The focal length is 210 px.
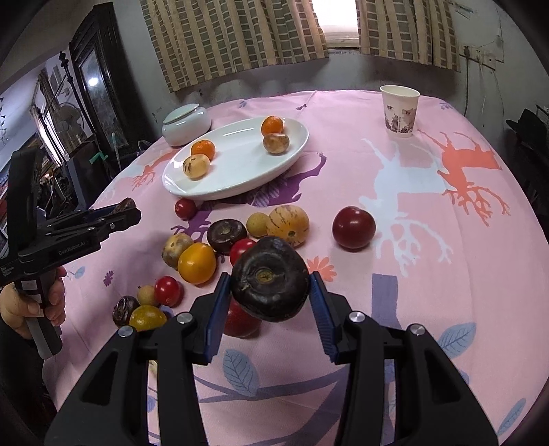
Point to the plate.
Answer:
(291, 154)

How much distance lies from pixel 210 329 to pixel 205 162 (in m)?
0.30

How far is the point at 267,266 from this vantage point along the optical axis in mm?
113

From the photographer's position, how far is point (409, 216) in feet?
0.63

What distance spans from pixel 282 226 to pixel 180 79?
1.26 meters

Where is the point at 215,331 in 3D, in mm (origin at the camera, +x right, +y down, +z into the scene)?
(-24, 45, 79)

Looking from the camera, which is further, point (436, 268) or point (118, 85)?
point (118, 85)

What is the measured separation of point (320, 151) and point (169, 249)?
258 mm

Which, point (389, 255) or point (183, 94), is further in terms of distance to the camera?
point (183, 94)

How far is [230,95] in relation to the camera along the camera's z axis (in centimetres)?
103.0

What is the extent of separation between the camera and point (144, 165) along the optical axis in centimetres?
47.2

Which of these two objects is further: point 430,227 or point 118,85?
point 118,85

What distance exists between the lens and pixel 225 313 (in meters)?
0.10

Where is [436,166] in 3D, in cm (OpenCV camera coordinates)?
(23.4, -8.2, 22.4)

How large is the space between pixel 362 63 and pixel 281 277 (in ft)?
3.46

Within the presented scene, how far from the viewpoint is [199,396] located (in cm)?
12.4

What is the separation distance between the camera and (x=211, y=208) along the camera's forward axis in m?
0.28

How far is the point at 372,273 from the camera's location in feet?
0.55
